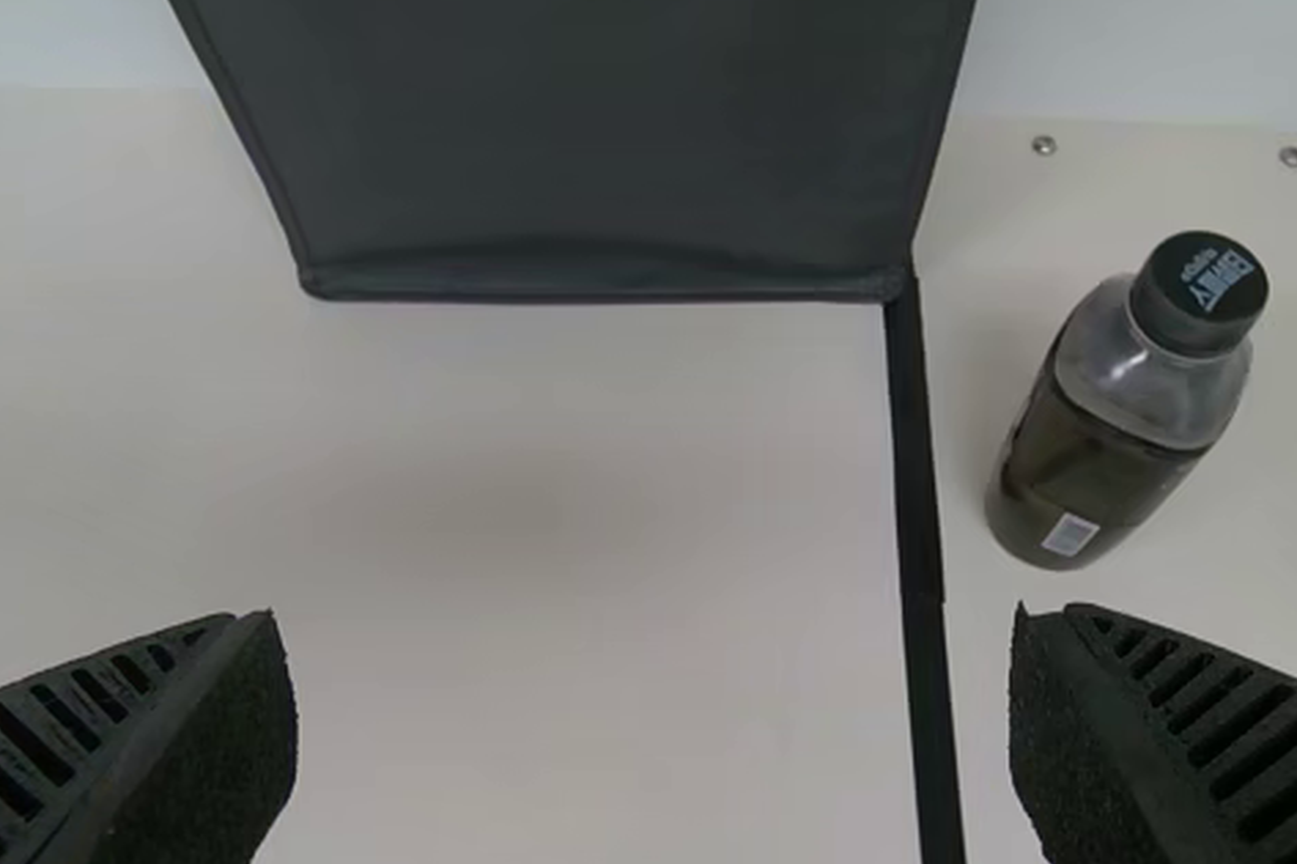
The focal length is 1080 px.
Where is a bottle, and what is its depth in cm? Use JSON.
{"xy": [1144, 377], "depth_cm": 36.1}
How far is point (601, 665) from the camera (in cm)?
45.1
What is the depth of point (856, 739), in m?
0.442
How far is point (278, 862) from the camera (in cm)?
41.2
